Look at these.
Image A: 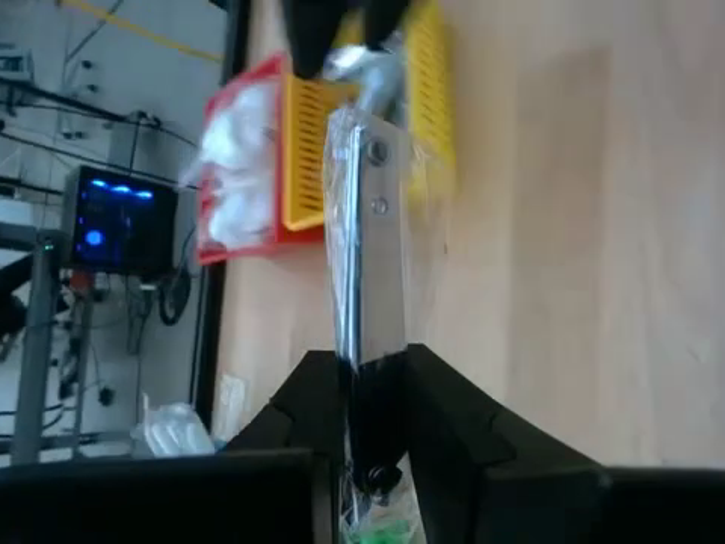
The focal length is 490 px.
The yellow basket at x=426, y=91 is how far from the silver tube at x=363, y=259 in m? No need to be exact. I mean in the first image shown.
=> 0.21 metres.
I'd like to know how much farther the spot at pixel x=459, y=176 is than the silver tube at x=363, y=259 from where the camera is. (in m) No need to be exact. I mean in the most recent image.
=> 0.21 metres.
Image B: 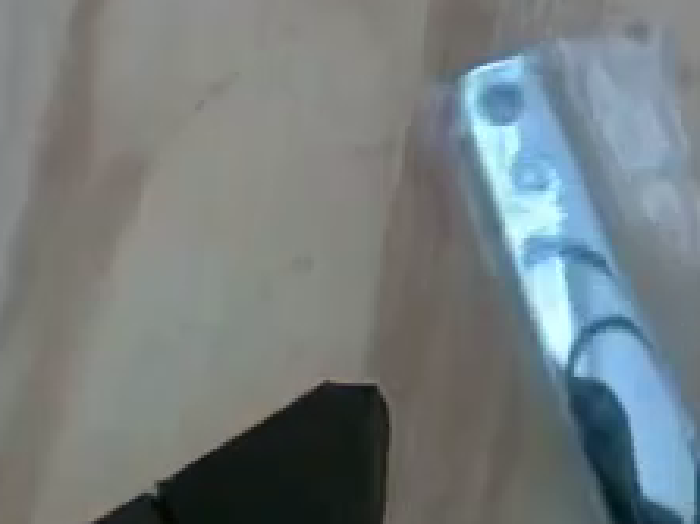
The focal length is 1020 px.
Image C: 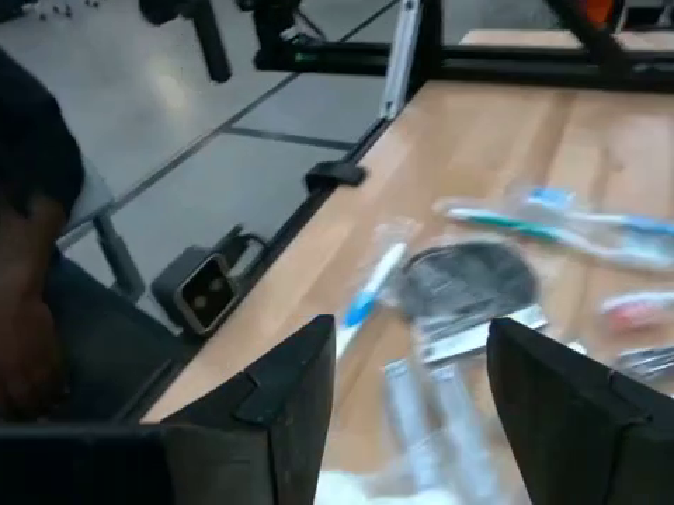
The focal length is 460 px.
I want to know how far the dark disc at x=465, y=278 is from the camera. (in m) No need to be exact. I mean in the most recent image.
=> 0.30 metres.
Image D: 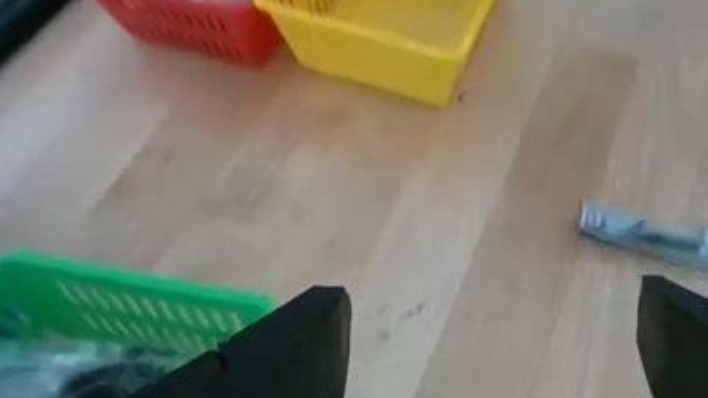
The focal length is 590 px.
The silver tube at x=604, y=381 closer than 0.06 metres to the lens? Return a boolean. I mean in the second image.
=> False
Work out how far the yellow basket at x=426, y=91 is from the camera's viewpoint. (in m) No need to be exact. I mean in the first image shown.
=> 0.28 metres.
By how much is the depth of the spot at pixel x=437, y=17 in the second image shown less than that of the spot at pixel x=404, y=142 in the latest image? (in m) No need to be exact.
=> 0.17 metres.
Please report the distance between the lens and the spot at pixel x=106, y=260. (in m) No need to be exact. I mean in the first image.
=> 2.27 metres.
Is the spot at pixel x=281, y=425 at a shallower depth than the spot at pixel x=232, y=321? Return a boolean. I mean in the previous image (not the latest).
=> True
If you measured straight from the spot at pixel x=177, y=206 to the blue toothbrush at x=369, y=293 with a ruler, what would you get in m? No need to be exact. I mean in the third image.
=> 1.81 metres.
